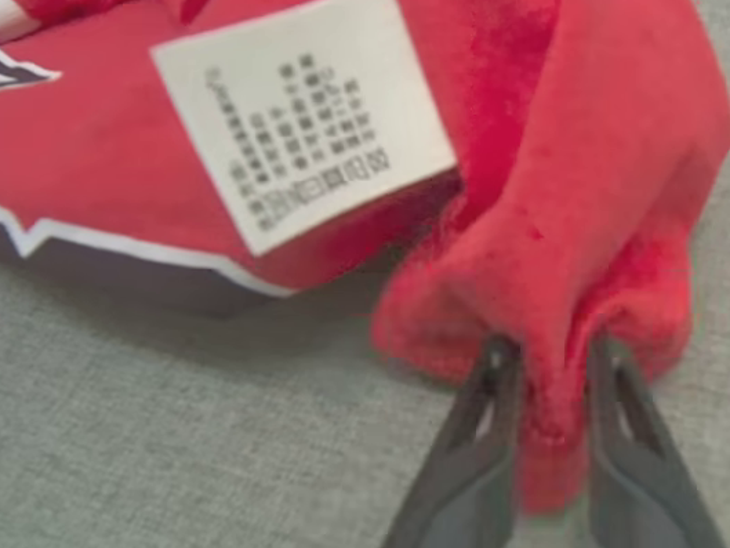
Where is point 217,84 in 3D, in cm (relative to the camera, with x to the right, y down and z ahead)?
(-1.6, -2.1, 8.3)

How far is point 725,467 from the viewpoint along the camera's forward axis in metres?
0.096

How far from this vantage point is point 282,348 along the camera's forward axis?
0.136 metres

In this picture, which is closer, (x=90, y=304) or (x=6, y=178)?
(x=6, y=178)

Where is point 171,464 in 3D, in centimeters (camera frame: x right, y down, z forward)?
(-3.3, 3.3, 12.7)

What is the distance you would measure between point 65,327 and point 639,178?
11.9 centimetres

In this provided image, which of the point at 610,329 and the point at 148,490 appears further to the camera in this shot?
the point at 148,490

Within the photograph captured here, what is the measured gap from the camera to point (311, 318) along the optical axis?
0.138 meters

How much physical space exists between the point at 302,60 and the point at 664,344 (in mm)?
65

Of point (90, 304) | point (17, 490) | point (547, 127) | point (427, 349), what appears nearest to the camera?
point (547, 127)

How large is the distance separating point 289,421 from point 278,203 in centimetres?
5.1

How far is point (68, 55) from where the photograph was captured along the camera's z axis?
0.159m

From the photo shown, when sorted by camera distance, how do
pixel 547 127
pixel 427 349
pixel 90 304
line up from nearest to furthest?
1. pixel 547 127
2. pixel 427 349
3. pixel 90 304

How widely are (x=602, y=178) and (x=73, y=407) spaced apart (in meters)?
0.107

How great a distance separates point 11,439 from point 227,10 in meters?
0.087

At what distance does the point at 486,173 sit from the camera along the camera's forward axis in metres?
0.092

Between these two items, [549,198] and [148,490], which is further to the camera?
[148,490]

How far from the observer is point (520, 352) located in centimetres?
9.2

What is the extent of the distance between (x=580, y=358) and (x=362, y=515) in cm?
4.5

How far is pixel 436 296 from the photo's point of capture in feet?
0.319

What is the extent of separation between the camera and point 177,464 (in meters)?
0.127

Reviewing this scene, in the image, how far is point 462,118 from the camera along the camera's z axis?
0.301 ft

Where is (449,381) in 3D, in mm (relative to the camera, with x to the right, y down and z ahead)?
(14, 19, 119)
